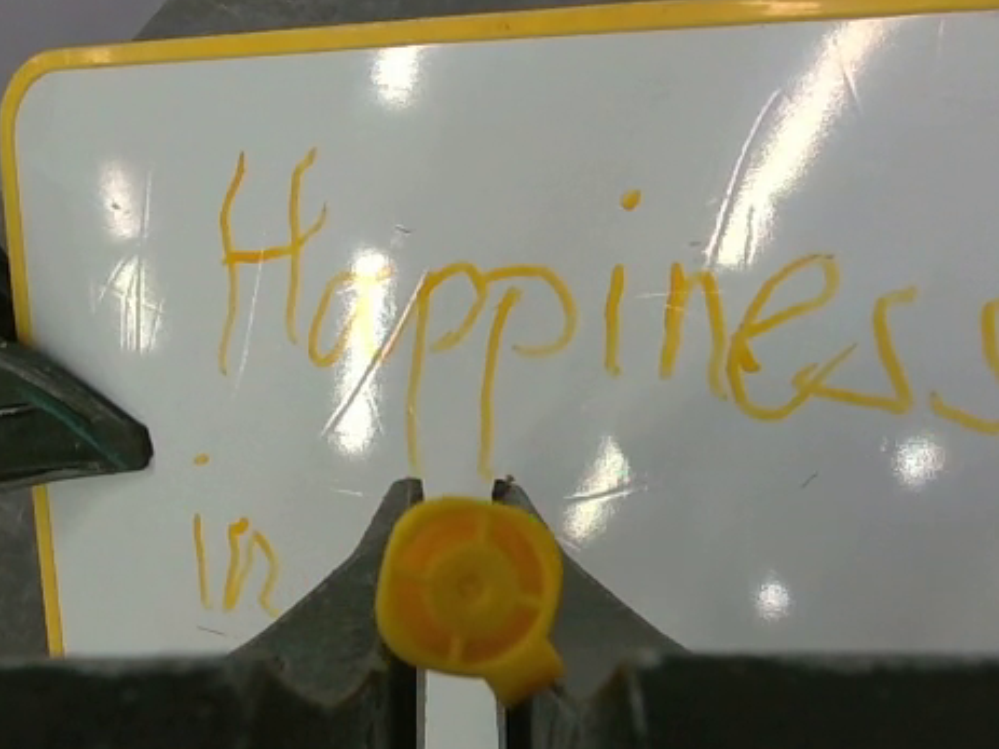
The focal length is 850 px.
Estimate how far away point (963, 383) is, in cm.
16.5
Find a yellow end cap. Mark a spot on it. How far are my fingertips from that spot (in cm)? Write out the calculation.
Where the fingertips would meet: pixel (460, 506), depth ≈ 14.9 cm
Yellow end cap: pixel (469, 590), depth ≈ 8.1 cm
Forward = object depth - fingertip depth = 8.1 - 14.9 = -6.8 cm
Right of the fingertips ≈ 0.2 cm
Down from the fingertips ≈ 0.0 cm
Distance = √(forward² + right² + down²) = √((-6.8)² + 0.2² + 0.0²) = 6.8 cm
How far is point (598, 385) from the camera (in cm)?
19.8
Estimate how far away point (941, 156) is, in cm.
16.0
